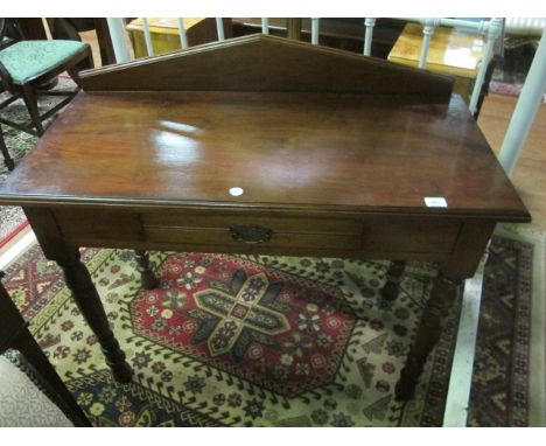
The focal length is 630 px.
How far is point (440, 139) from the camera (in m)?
1.499
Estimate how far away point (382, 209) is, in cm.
130.6
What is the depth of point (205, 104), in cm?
164.8
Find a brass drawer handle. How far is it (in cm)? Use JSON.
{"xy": [251, 234], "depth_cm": 141.1}
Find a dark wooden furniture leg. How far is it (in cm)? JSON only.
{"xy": [443, 301], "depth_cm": 152.3}
